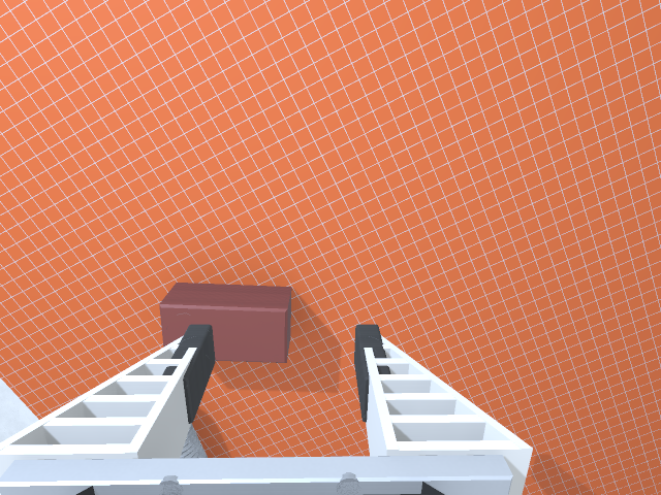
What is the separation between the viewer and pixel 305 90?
20.9 cm

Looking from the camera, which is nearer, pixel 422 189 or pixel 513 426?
pixel 422 189

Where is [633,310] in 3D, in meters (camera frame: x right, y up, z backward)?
(0.181, -0.038, -0.253)

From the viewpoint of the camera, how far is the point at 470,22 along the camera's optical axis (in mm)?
199

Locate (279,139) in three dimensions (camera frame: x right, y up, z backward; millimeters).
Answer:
(-26, 55, -217)

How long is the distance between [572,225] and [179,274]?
0.728 ft

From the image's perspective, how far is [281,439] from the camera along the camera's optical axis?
11.16 inches

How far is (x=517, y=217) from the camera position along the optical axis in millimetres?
232

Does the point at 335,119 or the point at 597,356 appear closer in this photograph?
the point at 335,119

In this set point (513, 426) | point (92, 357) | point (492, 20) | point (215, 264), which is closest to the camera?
point (492, 20)

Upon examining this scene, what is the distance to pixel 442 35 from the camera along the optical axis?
0.659ft

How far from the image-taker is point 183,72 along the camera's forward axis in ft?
0.67

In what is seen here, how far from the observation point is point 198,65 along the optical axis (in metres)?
0.20

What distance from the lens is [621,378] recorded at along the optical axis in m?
0.27

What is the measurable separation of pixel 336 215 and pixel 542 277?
4.94 inches

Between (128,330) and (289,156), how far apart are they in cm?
14.3

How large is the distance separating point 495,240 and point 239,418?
19.5 centimetres
